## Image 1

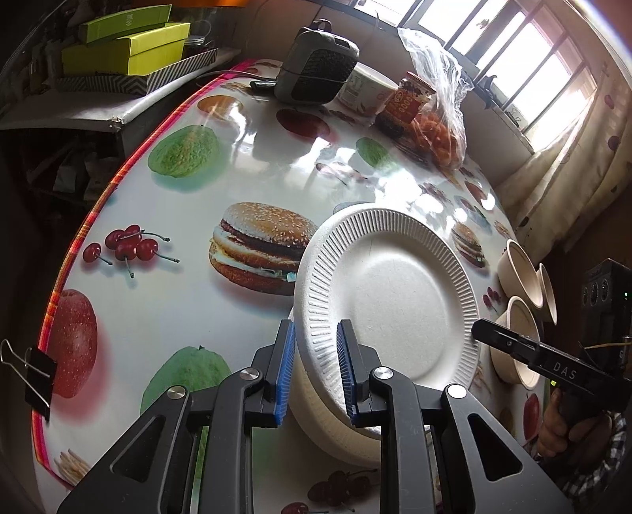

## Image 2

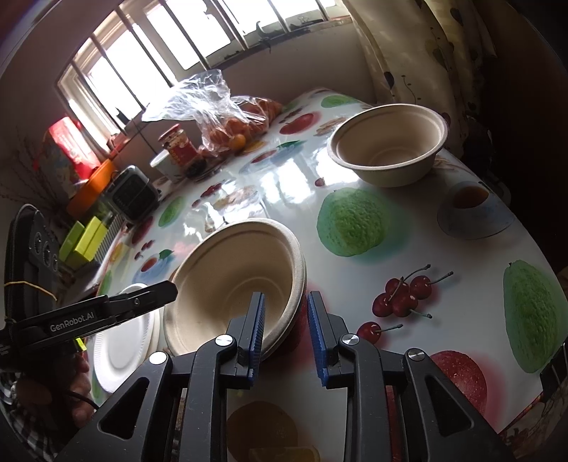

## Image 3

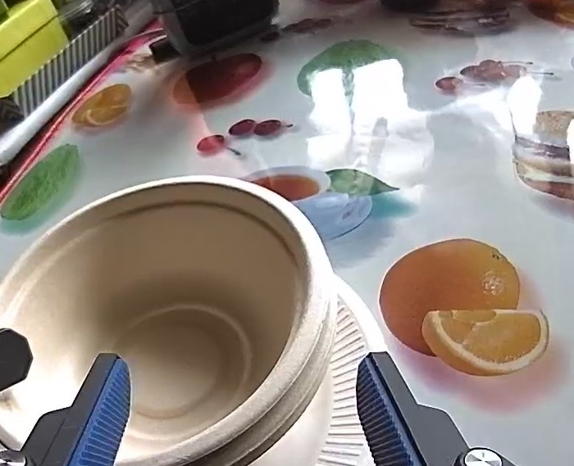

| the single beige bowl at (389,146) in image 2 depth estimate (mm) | 226 |
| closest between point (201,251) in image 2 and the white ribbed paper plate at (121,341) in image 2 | point (201,251) in image 2 |
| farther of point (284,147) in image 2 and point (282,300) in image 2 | point (284,147) in image 2 |
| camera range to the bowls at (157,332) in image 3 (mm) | 207 |
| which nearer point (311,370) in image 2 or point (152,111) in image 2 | point (311,370) in image 2 |
